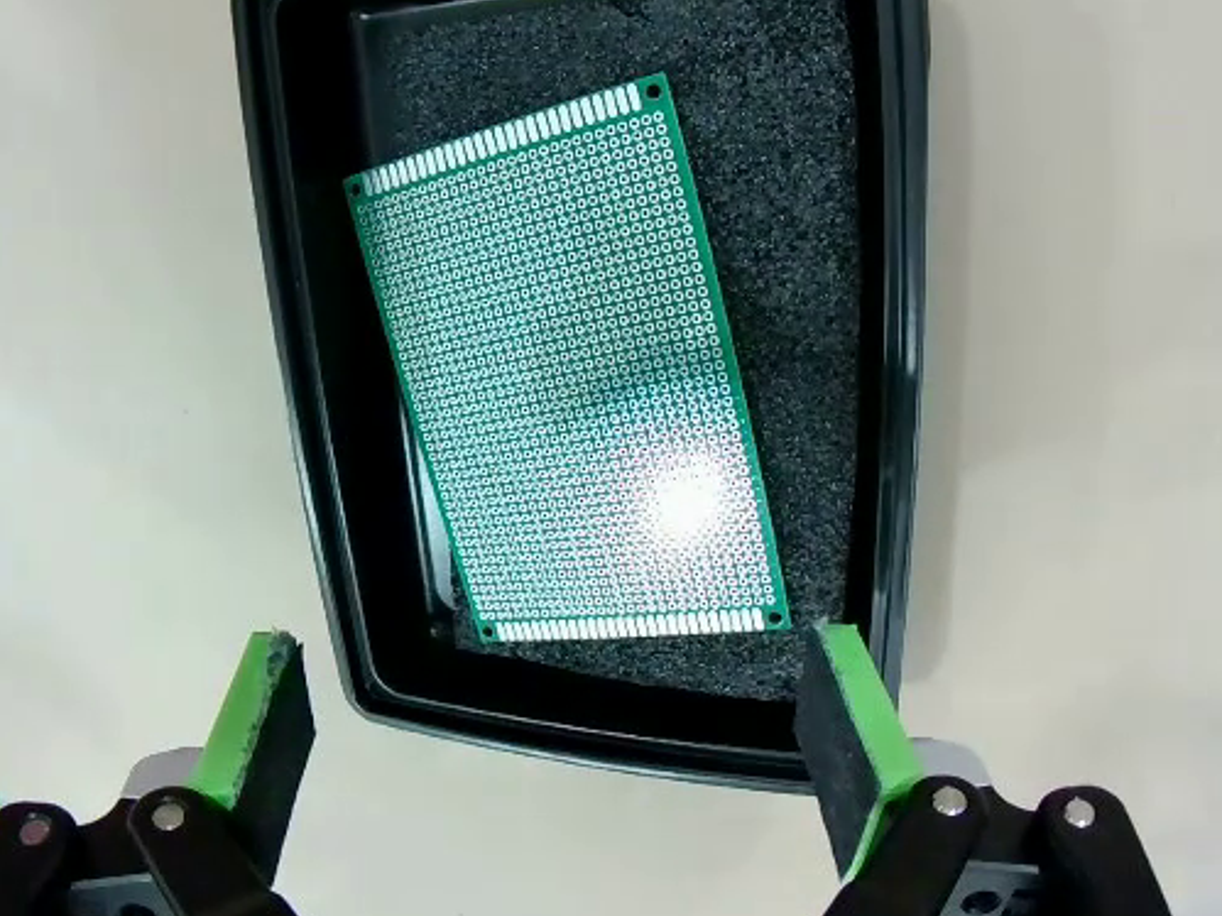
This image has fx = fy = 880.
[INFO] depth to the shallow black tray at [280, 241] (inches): 7.4
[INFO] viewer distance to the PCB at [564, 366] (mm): 191
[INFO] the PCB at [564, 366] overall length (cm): 12.2
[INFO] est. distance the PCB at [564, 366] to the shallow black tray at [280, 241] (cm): 6.9
